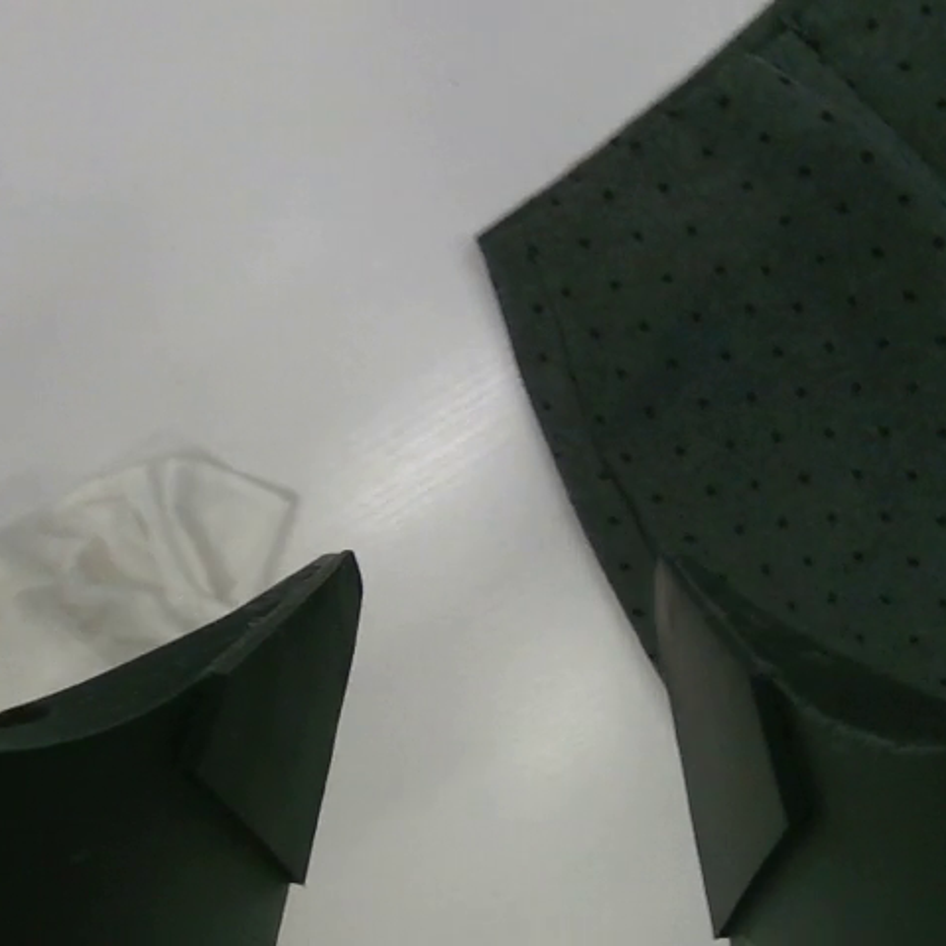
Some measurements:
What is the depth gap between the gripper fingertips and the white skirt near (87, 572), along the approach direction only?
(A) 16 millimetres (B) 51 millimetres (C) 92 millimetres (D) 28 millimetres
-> (C)
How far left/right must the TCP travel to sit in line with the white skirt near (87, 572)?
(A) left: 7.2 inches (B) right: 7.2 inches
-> (A)
